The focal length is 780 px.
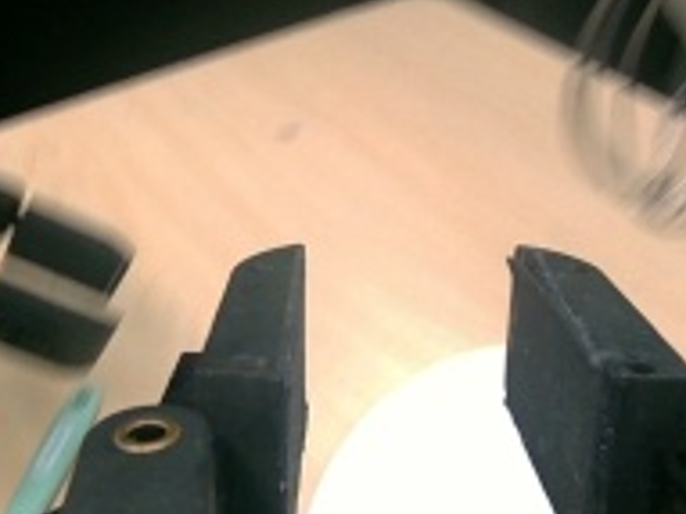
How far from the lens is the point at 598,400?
7.4 cm

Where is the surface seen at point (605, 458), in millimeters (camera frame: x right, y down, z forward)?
(25, 19, 74)

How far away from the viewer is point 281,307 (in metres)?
0.086

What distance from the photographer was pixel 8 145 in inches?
18.20

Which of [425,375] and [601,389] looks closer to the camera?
[601,389]

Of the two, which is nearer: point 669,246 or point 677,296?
point 677,296

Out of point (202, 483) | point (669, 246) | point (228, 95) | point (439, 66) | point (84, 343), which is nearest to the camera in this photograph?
point (202, 483)

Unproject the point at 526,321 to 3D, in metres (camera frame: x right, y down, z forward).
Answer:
(0.023, 0.008, 0.096)

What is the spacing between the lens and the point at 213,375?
0.237ft

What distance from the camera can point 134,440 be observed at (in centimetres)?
6.9

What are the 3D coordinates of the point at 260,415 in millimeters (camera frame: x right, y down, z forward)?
(-8, 15, 73)

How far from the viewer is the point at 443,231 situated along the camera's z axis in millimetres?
413

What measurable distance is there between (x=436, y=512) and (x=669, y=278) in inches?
7.42

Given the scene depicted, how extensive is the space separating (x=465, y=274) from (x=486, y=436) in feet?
0.341

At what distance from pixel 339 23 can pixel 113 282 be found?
37.1 cm

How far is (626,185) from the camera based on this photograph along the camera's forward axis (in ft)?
1.466

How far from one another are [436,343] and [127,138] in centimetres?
23.4

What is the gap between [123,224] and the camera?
0.411m

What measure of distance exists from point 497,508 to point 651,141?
0.290 metres

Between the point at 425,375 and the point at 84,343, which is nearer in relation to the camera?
the point at 84,343

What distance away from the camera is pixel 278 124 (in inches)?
19.18

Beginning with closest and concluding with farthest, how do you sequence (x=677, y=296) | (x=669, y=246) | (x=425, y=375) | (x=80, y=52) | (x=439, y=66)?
(x=425, y=375), (x=677, y=296), (x=669, y=246), (x=439, y=66), (x=80, y=52)

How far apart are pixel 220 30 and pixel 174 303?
1125mm
